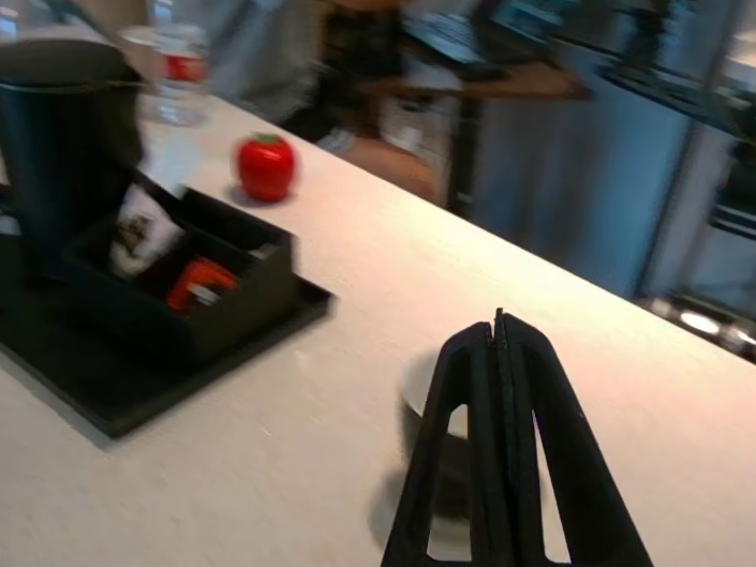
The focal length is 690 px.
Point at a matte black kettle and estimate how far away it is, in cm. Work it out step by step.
Location: (61, 86)
Edges: (31, 40), (52, 277)
Span in pixels = sqrt((52 - 31)**2 + (277 - 40)**2) = 238 px
True span ~ 20.6 cm
Distance from the camera = focal length * true span / span in pixels = 690 * 20.6 / 238 = 59.7 cm
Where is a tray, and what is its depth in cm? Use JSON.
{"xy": [118, 384], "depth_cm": 55.2}
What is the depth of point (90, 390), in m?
0.546
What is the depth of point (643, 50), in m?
1.401
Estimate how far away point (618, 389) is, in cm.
61.0
